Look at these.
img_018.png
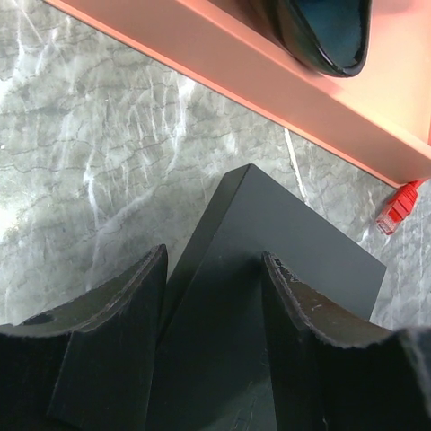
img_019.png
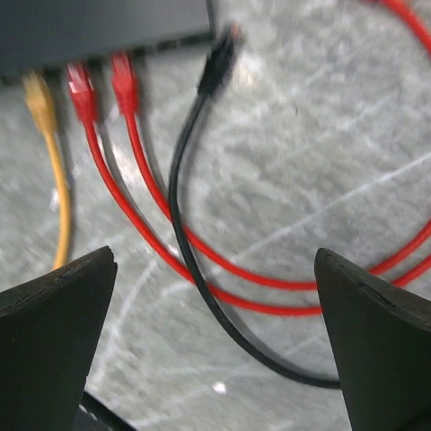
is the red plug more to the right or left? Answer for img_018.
Right.

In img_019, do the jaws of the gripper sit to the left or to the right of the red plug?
Right.

